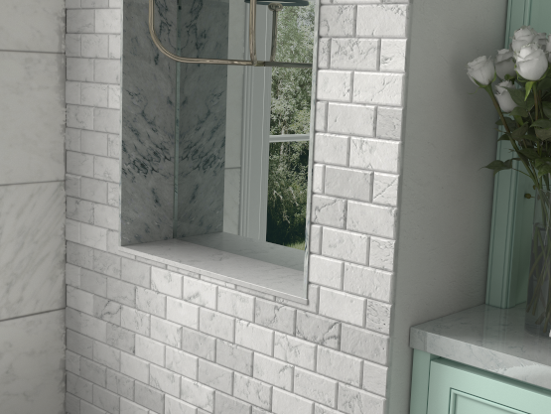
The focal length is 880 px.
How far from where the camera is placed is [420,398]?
186cm

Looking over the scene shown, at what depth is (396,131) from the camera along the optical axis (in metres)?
1.74

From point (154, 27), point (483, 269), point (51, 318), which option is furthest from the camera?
point (51, 318)

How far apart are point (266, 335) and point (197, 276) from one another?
0.88 feet

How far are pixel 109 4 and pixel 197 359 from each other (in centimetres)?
97

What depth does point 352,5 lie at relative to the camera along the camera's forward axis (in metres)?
1.79

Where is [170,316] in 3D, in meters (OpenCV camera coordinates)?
(-0.27, 0.28, 2.31)

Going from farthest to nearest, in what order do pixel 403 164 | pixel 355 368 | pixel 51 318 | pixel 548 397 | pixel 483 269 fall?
pixel 51 318, pixel 483 269, pixel 355 368, pixel 403 164, pixel 548 397

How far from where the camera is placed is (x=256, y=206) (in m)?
2.31

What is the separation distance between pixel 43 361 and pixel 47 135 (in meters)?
0.67

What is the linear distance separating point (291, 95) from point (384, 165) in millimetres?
495

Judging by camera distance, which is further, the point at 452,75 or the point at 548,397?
the point at 452,75

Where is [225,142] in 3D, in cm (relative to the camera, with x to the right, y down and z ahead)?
(-13, -17, 237)

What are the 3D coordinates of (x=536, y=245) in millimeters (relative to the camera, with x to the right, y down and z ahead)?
(540, 80, 1793)

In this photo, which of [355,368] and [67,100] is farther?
[67,100]

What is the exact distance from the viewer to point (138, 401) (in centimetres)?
245

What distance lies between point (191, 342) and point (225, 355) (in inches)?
5.2

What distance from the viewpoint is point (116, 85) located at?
7.84 ft

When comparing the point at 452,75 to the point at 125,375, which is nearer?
the point at 452,75

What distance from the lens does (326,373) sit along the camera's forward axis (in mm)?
1933

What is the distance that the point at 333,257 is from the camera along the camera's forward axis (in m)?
1.89

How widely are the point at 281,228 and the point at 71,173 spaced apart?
2.32ft

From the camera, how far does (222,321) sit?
2.16 meters
